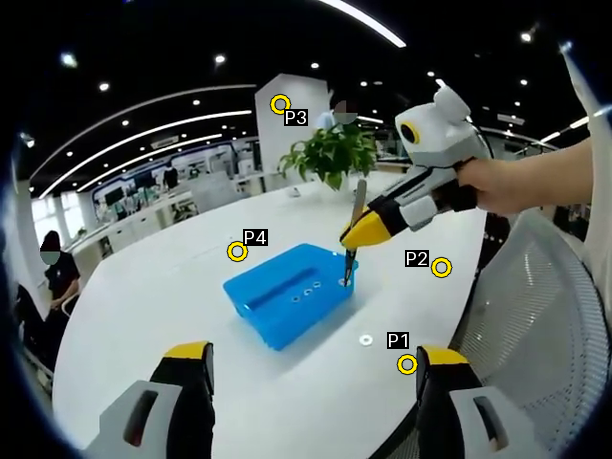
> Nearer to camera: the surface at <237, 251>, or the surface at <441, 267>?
surface at <441, 267>
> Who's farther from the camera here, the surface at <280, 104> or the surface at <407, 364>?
surface at <280, 104>
